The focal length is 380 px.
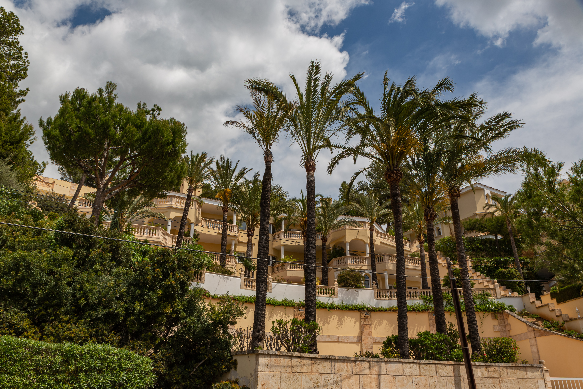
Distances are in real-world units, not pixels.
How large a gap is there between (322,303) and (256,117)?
11.2 m

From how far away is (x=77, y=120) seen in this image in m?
20.0

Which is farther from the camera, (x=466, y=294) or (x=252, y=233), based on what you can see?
(x=252, y=233)

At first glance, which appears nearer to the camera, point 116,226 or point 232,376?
point 232,376

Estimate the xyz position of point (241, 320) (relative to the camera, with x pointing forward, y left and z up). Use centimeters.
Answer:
(1880, 247, -620)

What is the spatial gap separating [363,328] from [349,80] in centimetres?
1349

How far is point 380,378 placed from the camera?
12.1m

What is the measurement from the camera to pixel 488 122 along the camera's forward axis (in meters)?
19.0

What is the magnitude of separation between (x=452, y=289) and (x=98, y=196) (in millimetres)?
18016

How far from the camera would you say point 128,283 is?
13695mm

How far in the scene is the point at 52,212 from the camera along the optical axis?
21984 millimetres

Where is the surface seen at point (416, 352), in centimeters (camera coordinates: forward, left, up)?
(1530, -500, -632)

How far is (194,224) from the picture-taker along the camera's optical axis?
3117cm

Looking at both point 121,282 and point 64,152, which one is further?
point 64,152

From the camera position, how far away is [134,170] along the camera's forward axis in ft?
74.0

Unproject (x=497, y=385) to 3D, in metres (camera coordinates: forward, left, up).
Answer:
(13.37, -7.22, -6.67)

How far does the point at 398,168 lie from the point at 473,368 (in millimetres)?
7985

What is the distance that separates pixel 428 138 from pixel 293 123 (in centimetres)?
744

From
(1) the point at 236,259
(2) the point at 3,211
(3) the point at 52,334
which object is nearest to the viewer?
(3) the point at 52,334

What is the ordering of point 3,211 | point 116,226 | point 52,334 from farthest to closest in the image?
point 116,226
point 3,211
point 52,334

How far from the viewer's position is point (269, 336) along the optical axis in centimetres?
1431

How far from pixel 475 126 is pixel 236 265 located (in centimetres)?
1863

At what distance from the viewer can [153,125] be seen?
21.7m
